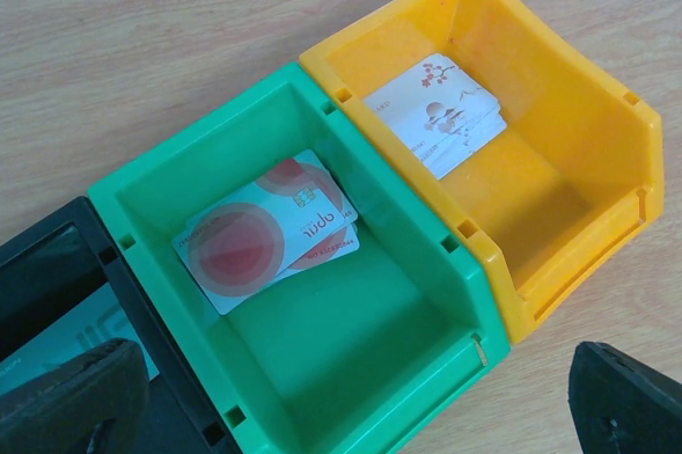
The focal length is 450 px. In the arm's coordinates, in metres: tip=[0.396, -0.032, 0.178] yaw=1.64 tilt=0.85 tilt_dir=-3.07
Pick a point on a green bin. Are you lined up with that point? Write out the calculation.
Green bin: at (328, 370)
Spot straight below the gripper: (357, 383)
Offset right in the image ≈ -0.017 m
Offset up in the image ≈ 0.006 m
Image right, in the arm's axes = (cos(yaw), sin(yaw)) = (cos(1.64), sin(1.64)) = (-0.069, 0.998)
Image up, in the arm's axes = (-sin(yaw), cos(yaw)) = (-0.998, -0.069)
Move = offset right * image right + offset up * image up = -0.017 * (-0.069, 0.998) + 0.006 * (-0.998, -0.069) = (-0.005, -0.017) m
Target = tip + move = (0.396, -0.032) + (-0.005, -0.017) = (0.391, -0.049) m
Length of the move = sqrt((-0.005)^2 + (-0.017)^2) = 0.018 m
Lined up (within 0.02 m)? 0.018 < 0.02, so yes
